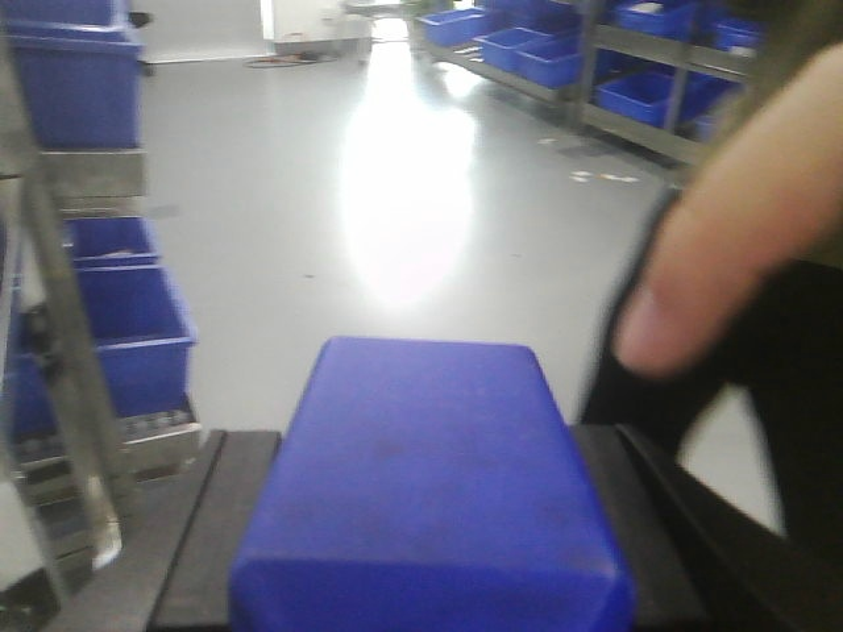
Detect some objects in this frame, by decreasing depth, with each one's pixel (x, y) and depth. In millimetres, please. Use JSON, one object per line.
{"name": "blue plastic bin", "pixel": [81, 90], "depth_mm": 946}
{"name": "blue plastic bin", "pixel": [411, 485], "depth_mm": 82}

